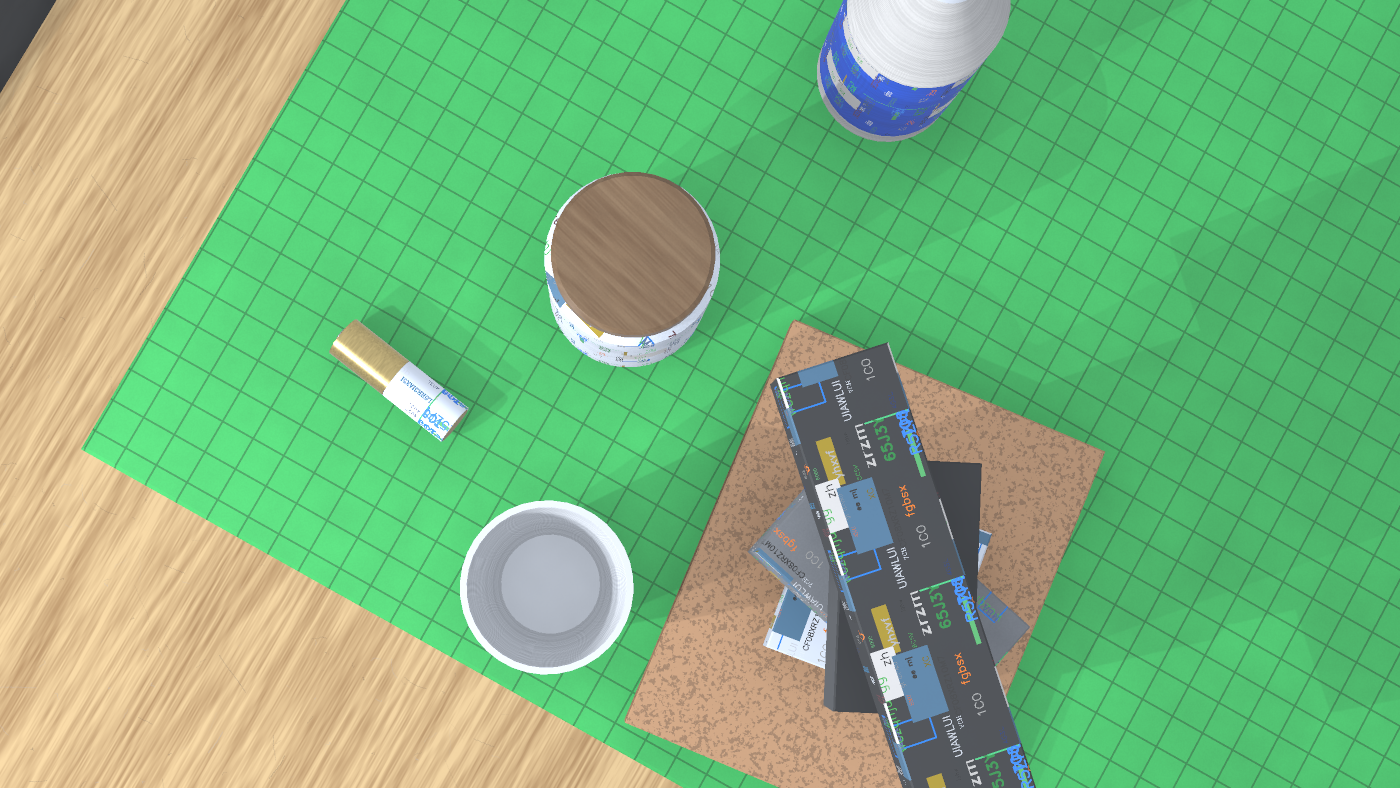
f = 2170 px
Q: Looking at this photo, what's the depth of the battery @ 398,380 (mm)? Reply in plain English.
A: It's roughly 1042 mm from the lens.
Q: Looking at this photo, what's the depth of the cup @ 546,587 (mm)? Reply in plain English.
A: It's roughly 1055 mm from the lens.
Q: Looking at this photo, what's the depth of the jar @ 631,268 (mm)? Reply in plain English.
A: It's roughly 936 mm from the lens.
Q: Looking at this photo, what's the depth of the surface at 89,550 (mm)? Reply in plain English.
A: It's roughly 1671 mm from the lens.
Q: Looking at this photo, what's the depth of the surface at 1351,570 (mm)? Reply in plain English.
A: It's roughly 1080 mm from the lens.
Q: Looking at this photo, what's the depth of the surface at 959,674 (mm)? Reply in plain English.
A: It's roughly 894 mm from the lens.
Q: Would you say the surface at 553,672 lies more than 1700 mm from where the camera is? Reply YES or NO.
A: NO
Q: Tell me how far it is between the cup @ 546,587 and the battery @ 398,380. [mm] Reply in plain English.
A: Estimated: 123 mm.
